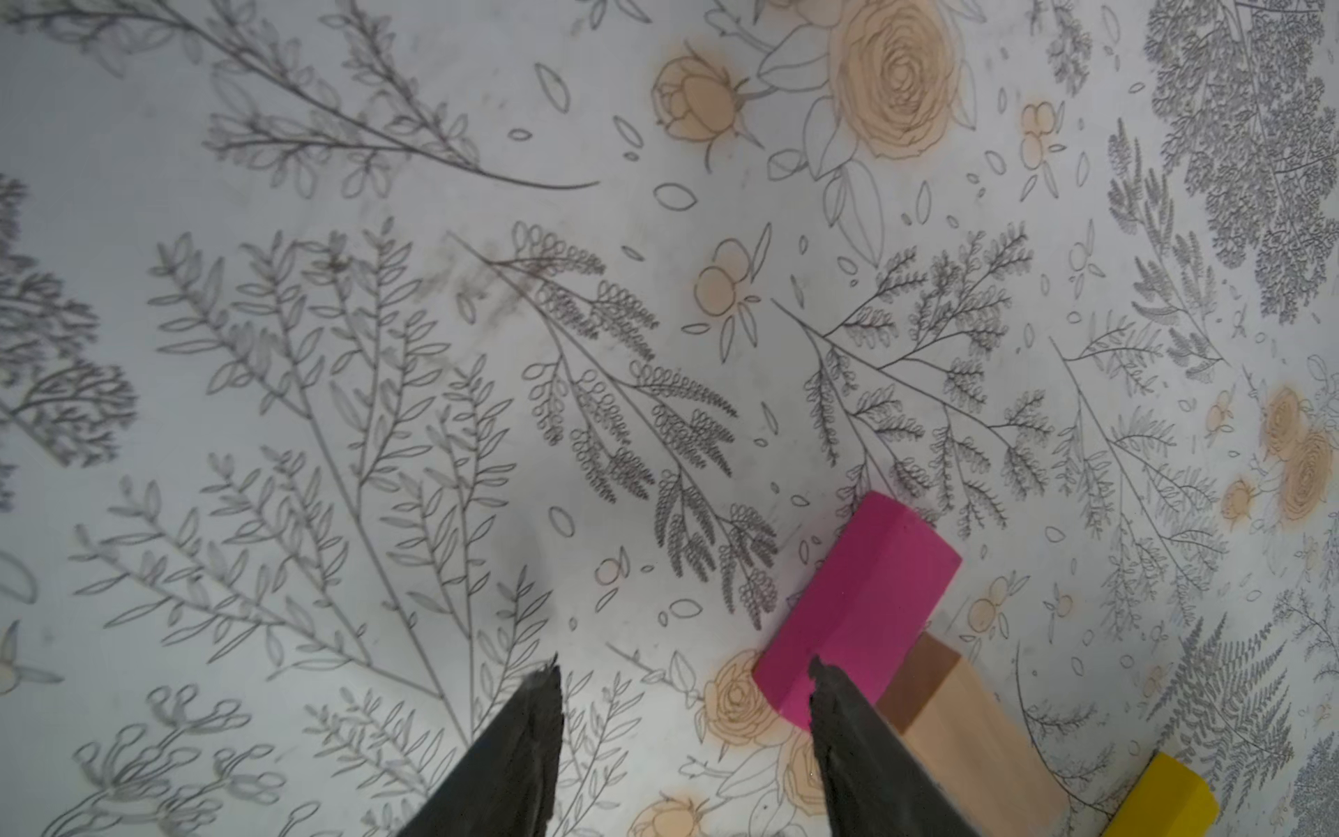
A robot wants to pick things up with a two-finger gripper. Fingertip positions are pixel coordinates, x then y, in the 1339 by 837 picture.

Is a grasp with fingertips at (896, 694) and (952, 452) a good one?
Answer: No

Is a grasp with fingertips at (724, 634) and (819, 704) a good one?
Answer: Yes

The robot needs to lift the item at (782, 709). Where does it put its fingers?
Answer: [[831, 703], [878, 444]]

